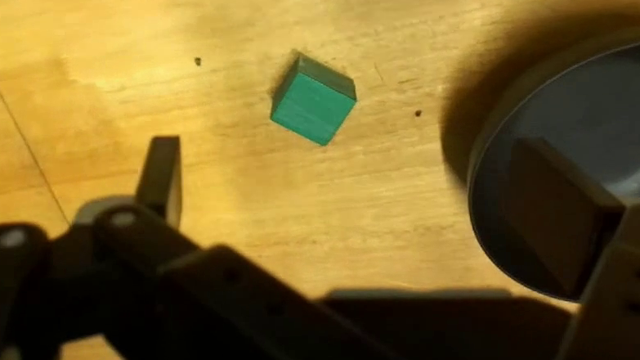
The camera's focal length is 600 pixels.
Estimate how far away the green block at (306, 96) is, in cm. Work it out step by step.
True size: about 4.7 cm
Edge pixels: (281, 84), (345, 116)
Apparent size = sqrt((345 - 281)^2 + (116 - 84)^2) = 72 px
Depth = focal length * true size / apparent size = 600 * 4.7 / 72 = 39.2 cm
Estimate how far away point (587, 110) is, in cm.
40.2
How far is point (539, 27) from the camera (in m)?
0.383
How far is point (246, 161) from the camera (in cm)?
45.4
